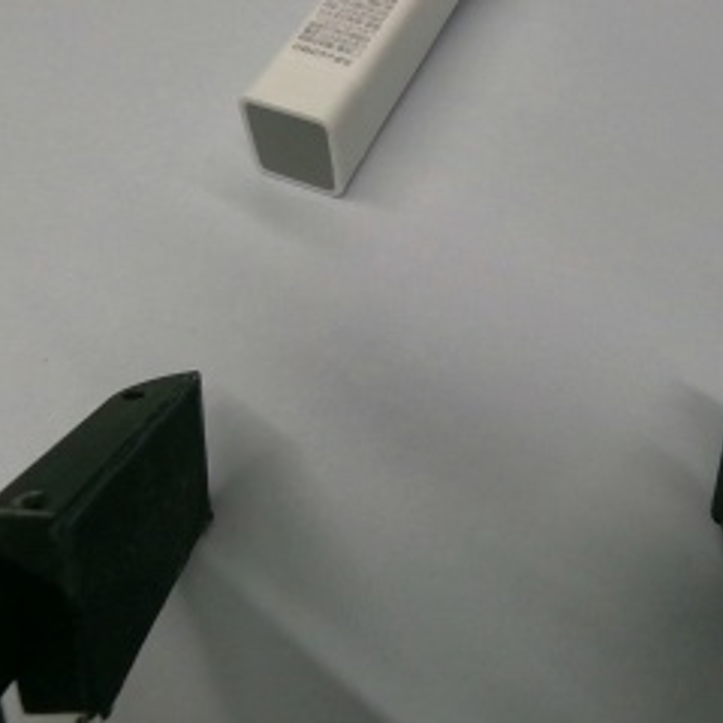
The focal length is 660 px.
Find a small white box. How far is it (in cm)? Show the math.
Position in the image: (320, 100)
Edges: (290, 43), (393, 105)
Size in pixels = √((393 − 290)² + (105 − 43)²) = 120 px
True size ≈ 2.3 cm
Distance from the camera = focal length × true size ÷ size in pixels = 660 × 2.3 ÷ 120 = 12.6 cm
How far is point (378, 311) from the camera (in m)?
0.118
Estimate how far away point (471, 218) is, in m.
0.128
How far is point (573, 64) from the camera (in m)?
0.150
